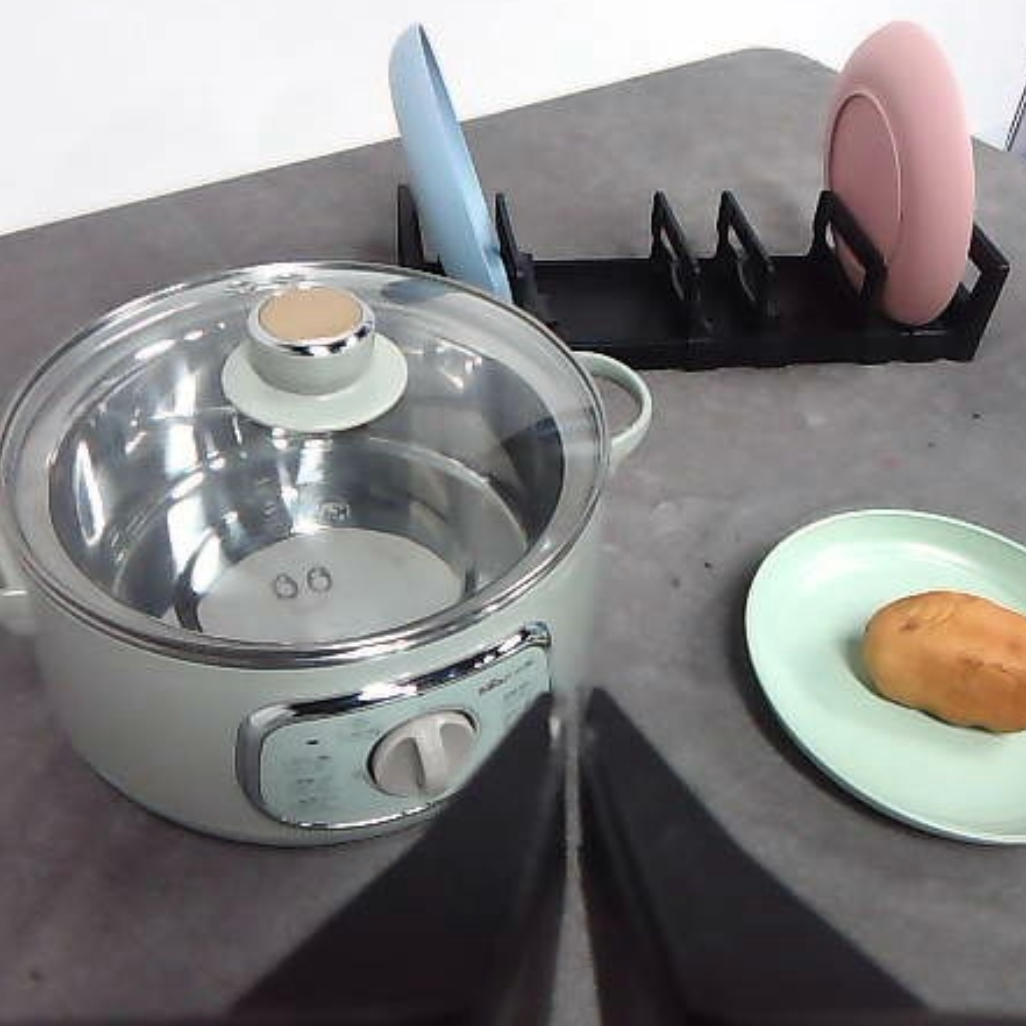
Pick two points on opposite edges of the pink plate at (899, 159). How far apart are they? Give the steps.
True size ≈ 18.8 cm
Edge pixels: (876, 34), (924, 321)
Size in the image = √((924 − 876)² + (321 − 34)²) = 291 px
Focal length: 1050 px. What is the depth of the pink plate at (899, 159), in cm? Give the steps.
Distance = focal length × true size ÷ size in the image = 1050 × 18.8 ÷ 291 = 67.8 cm
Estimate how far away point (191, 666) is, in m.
0.353
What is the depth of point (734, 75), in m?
1.155
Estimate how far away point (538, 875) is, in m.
0.087
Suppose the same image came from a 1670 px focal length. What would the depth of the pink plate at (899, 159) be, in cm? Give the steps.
Distance = focal length × true size ÷ size in the image = 1670 × 18.8 ÷ 291 = 107.9 cm
